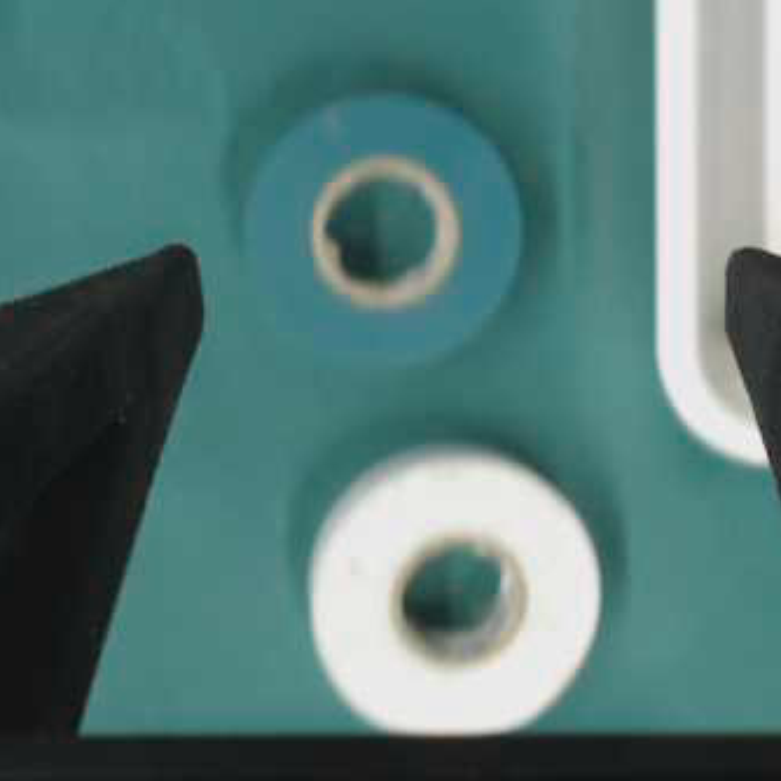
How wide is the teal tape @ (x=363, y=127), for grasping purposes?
6.9 centimetres

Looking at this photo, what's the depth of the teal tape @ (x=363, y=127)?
37.9 centimetres

